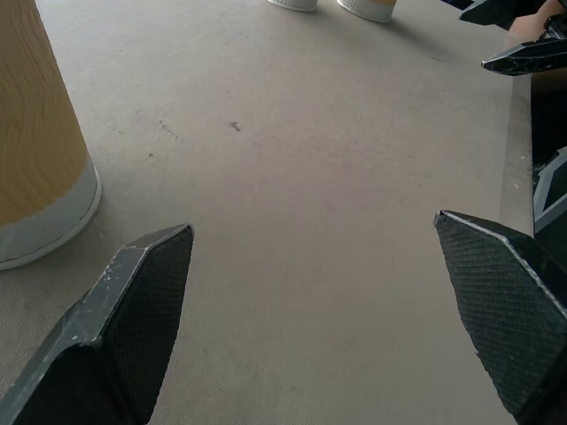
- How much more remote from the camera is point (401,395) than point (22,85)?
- about 0.9 inches
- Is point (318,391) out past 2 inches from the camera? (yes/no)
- yes
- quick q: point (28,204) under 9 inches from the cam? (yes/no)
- yes
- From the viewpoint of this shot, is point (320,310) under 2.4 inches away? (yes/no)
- no
